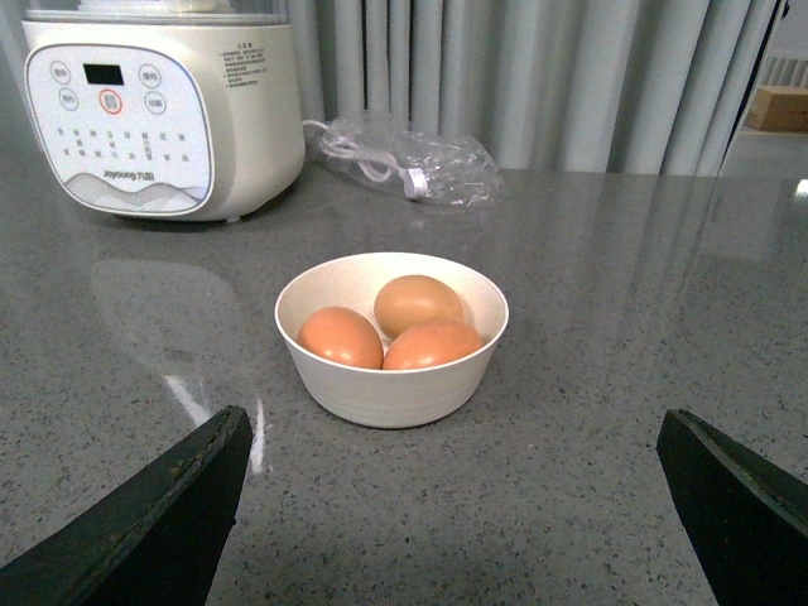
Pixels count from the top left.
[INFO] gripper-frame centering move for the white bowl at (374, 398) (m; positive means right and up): (-0.022, -0.077)
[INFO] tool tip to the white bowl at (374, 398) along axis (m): 0.099
